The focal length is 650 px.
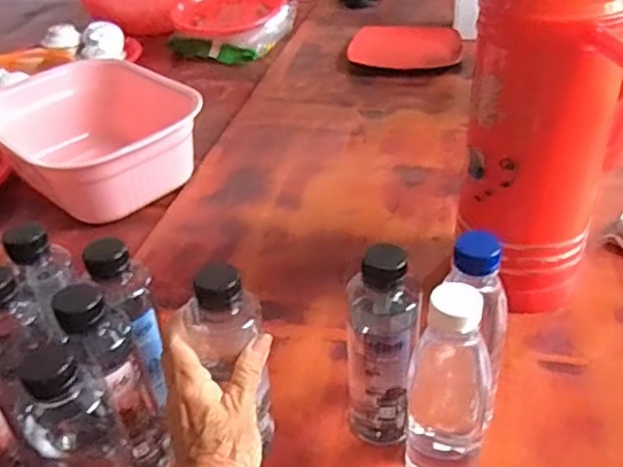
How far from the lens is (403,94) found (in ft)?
3.568

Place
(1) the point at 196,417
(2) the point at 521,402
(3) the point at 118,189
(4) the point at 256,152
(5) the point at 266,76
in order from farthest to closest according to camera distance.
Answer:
(5) the point at 266,76, (4) the point at 256,152, (3) the point at 118,189, (2) the point at 521,402, (1) the point at 196,417

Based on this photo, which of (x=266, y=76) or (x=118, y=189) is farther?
(x=266, y=76)

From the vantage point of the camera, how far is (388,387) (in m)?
0.489

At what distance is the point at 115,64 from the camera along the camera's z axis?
98.6cm

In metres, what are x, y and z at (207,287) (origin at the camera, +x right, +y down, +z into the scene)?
(-0.069, 0.036, 0.435)

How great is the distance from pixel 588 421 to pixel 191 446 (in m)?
0.333

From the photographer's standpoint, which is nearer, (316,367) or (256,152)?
(316,367)

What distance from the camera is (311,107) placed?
1078 mm

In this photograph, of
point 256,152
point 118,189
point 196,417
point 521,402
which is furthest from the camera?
point 256,152

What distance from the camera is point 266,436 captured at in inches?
20.18

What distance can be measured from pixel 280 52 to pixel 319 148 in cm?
40.9

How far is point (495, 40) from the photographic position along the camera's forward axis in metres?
0.549

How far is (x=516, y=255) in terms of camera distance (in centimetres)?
61.2

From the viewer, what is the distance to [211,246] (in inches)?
30.31

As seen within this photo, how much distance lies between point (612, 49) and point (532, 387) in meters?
0.288

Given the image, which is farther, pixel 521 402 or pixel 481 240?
pixel 521 402

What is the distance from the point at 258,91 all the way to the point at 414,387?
31.60 inches

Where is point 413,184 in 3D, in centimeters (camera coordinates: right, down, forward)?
(13.3, -6.4, 85.1)

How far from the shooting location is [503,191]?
0.592 m

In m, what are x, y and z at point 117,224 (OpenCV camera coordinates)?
(-0.246, -0.011, 0.841)

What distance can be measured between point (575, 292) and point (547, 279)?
0.051 metres

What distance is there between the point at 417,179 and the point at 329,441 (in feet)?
1.386
